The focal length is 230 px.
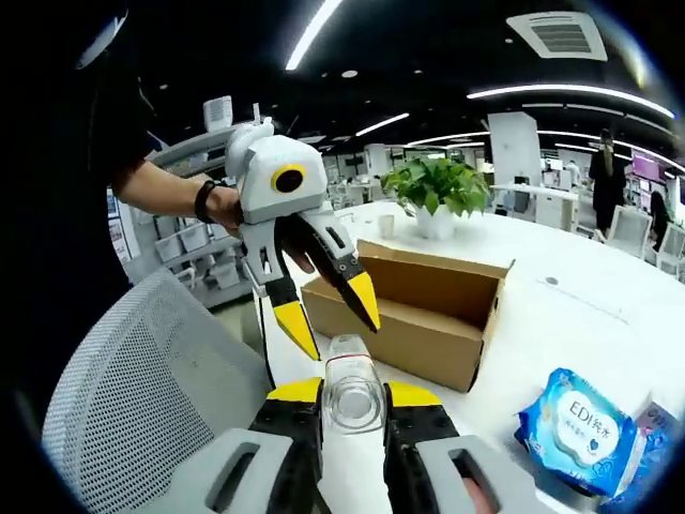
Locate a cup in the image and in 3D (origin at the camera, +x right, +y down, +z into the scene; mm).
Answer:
[385,225], at (126, -192, 850)

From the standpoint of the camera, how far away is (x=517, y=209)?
3.37m

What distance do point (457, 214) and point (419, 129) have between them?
6.02m

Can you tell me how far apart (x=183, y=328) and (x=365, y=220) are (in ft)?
3.75

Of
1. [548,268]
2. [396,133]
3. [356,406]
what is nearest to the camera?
[356,406]

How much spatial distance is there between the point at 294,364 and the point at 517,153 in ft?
19.62

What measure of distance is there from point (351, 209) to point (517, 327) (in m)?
1.59

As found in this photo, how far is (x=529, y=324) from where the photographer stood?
29.7cm

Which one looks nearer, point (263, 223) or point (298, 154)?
point (298, 154)

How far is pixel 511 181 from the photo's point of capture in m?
4.07

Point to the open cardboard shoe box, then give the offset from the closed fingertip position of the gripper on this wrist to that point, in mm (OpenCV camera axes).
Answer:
[428, 311], offset (128, 10, 271)

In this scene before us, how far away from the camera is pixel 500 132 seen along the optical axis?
3.78 metres

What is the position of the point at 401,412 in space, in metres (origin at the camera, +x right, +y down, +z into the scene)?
(0.018, 0.052, 0.073)

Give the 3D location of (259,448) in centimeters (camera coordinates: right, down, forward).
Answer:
(-2.7, 4.9, 4.7)

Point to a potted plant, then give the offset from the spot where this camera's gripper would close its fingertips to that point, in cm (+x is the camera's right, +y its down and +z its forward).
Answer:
(434, 187), offset (24.2, -33.0, 51.5)

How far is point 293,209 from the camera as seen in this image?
0.19m

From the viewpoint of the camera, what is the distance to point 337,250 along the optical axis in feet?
0.64

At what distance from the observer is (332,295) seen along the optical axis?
0.42m

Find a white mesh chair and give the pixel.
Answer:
(128,364)

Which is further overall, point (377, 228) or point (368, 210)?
point (368, 210)

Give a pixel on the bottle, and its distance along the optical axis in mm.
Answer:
(351, 391), 86 mm

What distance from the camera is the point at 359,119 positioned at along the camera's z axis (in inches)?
179.64
